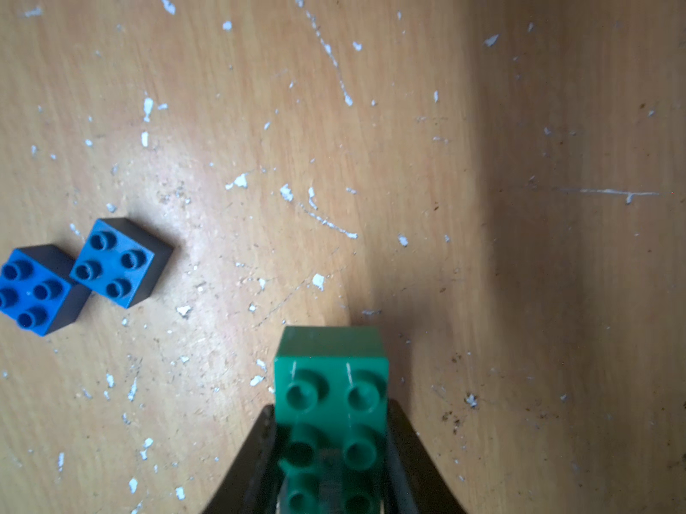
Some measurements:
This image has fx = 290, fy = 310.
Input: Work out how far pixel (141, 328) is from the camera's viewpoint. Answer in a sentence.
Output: The depth is 158 millimeters.
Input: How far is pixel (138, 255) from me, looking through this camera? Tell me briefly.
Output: Depth: 133 millimeters.
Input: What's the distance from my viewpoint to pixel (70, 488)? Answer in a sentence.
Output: That's 166 millimeters.
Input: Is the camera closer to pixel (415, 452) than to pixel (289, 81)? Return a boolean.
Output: True
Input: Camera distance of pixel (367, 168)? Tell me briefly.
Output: 158 millimeters or so.
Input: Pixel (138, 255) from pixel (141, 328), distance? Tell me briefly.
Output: Straight line: 50 millimeters.
